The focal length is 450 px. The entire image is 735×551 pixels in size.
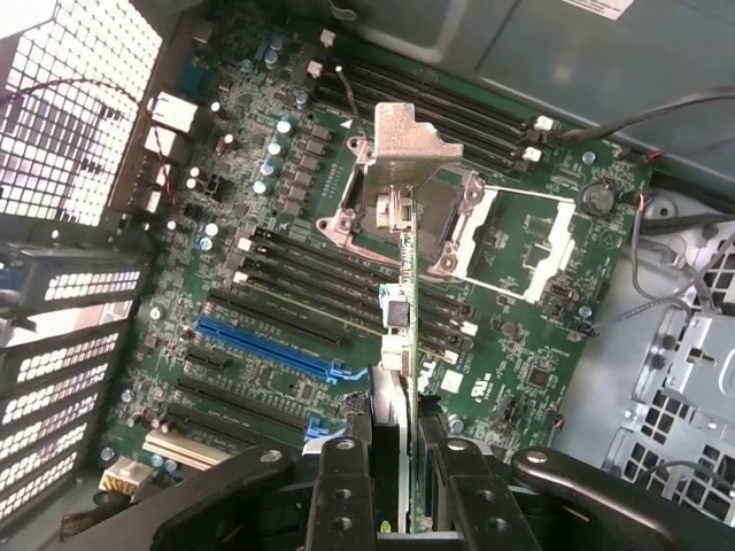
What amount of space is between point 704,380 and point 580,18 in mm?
182

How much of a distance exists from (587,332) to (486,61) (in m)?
0.18

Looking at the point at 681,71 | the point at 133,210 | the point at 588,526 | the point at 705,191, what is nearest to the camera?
the point at 588,526

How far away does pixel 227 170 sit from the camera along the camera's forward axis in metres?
0.29

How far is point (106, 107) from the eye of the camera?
0.743 ft

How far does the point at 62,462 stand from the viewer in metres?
0.27

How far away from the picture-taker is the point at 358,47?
289 millimetres

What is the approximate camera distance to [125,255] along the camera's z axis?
266mm

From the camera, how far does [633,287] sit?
1.011 feet

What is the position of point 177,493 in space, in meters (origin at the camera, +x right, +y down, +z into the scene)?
(-0.037, 0.042, 0.088)

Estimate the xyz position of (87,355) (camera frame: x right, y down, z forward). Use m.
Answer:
(-0.158, 0.042, 0.254)

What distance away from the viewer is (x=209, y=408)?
298mm

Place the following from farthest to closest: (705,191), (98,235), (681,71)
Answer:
(705,191) → (98,235) → (681,71)

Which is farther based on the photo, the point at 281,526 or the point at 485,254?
the point at 485,254

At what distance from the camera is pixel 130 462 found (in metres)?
0.29

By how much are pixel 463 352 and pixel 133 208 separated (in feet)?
0.75

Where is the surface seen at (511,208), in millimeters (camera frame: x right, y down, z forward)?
(95, -48, 296)

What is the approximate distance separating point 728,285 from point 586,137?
0.14 meters

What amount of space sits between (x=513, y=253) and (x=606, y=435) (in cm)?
15.1

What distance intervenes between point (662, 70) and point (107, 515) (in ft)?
1.18

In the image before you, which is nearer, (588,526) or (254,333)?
(588,526)

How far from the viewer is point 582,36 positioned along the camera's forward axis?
0.21 meters
